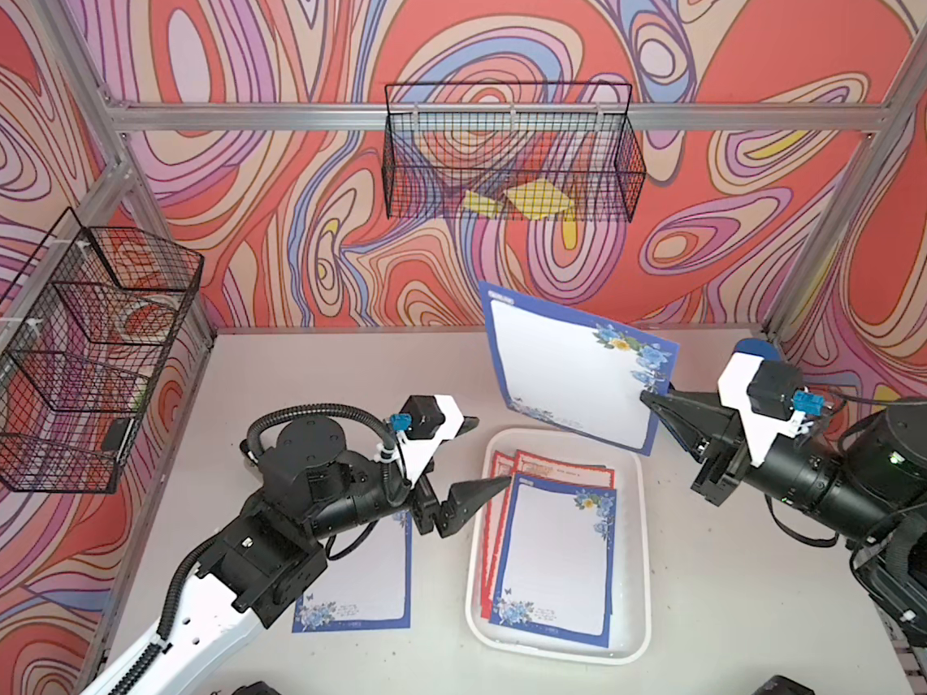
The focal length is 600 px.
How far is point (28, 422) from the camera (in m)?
0.714
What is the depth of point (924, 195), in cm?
85.5
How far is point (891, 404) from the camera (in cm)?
40.4
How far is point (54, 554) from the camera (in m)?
0.815
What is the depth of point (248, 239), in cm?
110.4
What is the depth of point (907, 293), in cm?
89.3
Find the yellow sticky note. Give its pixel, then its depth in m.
(536, 198), 0.926 m
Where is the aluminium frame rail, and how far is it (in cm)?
(122, 115), 89.0 cm
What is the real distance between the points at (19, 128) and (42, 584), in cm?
59.1
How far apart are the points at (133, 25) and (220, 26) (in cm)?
11.9
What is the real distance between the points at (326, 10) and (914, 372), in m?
0.995
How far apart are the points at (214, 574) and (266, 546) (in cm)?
4.4
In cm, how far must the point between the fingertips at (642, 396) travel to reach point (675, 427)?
3.9
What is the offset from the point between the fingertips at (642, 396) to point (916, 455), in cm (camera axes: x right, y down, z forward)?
12.9, 3.5, -15.4
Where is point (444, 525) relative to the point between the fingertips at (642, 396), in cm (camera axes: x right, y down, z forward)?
-17.8, 12.2, 2.9
